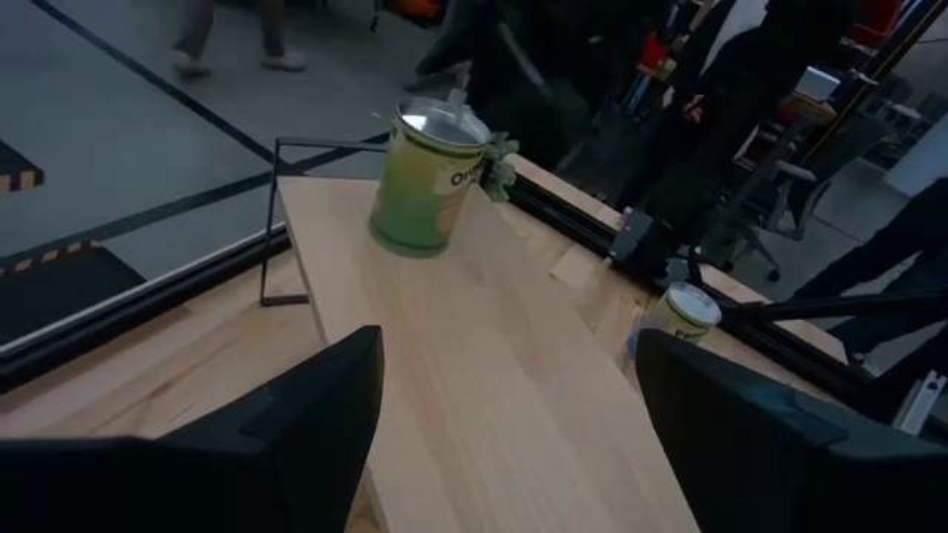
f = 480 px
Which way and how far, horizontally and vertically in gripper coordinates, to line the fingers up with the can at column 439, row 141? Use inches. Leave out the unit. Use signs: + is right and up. (-1.4, 1.1)
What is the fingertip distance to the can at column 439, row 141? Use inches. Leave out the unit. 9.0
